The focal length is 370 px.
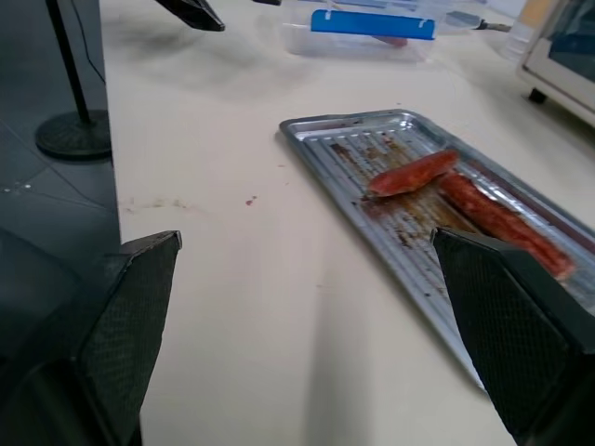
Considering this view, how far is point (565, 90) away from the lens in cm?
35.6

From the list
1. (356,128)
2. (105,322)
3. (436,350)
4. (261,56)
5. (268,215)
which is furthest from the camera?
(261,56)

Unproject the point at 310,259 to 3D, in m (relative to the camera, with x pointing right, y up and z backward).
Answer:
(0.010, -0.022, -0.205)

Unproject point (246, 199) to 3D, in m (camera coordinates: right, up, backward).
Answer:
(-0.030, 0.014, -0.238)

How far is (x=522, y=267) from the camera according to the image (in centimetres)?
7.0

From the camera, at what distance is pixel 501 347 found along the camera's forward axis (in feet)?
0.231

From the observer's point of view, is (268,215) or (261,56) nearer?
(268,215)

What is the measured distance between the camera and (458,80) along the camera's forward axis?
455 millimetres

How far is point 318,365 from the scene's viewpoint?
0.159m

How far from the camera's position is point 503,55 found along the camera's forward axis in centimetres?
54.8

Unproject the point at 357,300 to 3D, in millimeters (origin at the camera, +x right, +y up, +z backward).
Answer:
(33, -41, -188)

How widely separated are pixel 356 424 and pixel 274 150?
0.200 metres

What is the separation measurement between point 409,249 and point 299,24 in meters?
0.306

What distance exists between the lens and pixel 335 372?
158 millimetres

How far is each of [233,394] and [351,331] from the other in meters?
0.062

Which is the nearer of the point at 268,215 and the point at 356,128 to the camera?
the point at 268,215

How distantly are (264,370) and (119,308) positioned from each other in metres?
0.102

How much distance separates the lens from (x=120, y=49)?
379 millimetres

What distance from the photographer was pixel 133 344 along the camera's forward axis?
2.77 inches

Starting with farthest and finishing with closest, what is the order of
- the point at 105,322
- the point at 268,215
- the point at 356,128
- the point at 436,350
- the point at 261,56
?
the point at 261,56, the point at 356,128, the point at 268,215, the point at 436,350, the point at 105,322

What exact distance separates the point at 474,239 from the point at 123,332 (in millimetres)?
77

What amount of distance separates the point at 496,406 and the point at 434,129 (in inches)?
10.94

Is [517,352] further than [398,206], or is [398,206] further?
[398,206]
